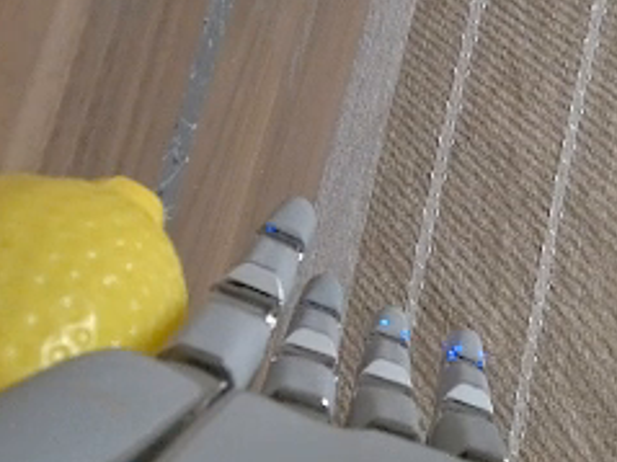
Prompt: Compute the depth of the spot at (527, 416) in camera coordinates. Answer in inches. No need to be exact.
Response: Maybe 17 in.

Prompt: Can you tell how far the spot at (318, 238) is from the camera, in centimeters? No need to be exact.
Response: About 48 cm from the camera.

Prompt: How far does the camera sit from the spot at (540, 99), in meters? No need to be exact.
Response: 0.47 m.

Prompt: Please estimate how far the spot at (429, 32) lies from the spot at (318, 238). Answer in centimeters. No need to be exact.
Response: My estimate is 19 cm.

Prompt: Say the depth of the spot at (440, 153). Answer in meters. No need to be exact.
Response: It's about 0.47 m away.

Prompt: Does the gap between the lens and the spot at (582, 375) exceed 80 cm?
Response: No.

